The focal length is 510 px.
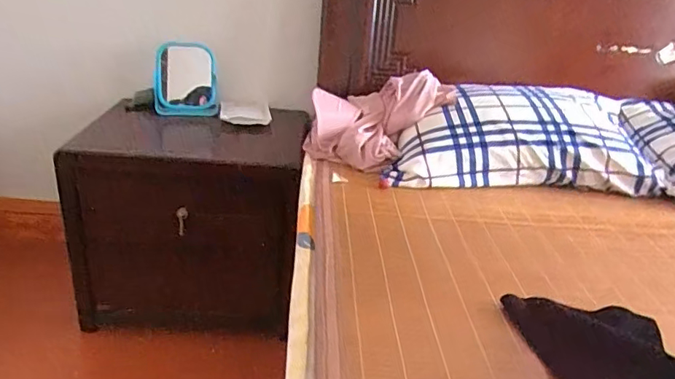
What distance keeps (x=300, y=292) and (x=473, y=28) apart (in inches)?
41.62

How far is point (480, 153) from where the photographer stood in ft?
3.44

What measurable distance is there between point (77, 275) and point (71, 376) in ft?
1.21

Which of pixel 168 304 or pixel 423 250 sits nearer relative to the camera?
pixel 423 250

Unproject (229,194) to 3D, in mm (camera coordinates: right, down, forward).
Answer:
(-234, 10, 1112)

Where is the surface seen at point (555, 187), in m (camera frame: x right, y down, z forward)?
(0.460, -0.004, 1.080)

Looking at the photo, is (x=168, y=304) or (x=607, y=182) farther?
(x=168, y=304)

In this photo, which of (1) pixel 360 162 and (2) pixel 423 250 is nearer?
(2) pixel 423 250

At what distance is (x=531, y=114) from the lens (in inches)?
43.37

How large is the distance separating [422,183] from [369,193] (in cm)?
11.6

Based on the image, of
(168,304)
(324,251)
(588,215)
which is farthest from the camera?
(168,304)

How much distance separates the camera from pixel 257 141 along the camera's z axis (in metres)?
1.23

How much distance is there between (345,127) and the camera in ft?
3.65

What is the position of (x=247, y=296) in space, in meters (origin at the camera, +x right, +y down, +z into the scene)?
(-0.215, 0.255, 1.220)

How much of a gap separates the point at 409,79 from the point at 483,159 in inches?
10.62

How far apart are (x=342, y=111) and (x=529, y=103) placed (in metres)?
0.41

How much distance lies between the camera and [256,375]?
1419mm

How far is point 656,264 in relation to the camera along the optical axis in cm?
83.2

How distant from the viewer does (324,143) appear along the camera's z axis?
1104 mm

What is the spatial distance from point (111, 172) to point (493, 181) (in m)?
0.81

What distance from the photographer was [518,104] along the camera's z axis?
3.706 ft

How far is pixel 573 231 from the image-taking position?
93.1 centimetres

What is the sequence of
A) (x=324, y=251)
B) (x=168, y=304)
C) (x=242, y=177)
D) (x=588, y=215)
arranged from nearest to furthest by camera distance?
(x=324, y=251), (x=588, y=215), (x=242, y=177), (x=168, y=304)
